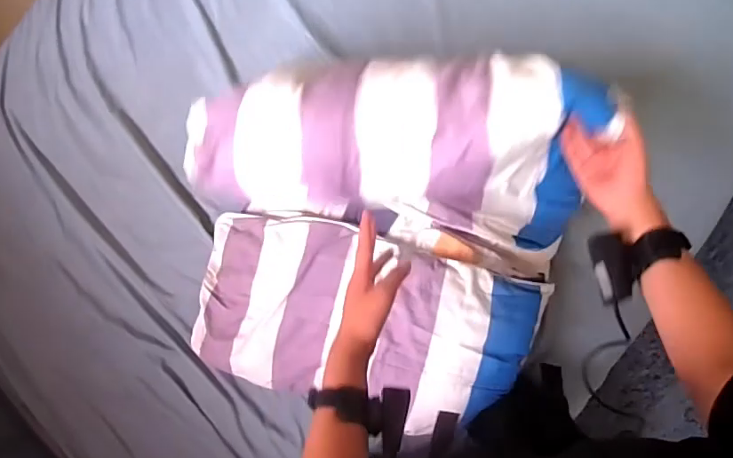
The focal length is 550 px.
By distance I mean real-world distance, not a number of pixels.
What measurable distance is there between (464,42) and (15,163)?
0.981 meters

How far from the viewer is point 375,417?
1.736ft

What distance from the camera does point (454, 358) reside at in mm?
793

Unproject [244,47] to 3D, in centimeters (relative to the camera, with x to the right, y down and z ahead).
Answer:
(-23.7, -33.5, 97.3)

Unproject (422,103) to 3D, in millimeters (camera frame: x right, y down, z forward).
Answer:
(61, -138, 590)

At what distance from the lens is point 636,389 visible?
1322 mm

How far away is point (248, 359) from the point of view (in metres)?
0.838

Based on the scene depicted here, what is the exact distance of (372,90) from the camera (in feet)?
1.969

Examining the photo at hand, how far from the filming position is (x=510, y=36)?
2.998ft

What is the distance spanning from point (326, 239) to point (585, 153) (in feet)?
1.372

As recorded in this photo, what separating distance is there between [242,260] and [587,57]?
69.4cm

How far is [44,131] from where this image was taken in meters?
1.011

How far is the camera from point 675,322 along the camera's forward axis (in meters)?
0.446

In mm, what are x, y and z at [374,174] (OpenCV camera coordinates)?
(9, -65, 653)

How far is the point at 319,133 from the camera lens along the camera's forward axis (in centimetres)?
60.8

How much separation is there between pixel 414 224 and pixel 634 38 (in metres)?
0.535

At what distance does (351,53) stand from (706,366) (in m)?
0.770

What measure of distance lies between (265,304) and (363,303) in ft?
0.965
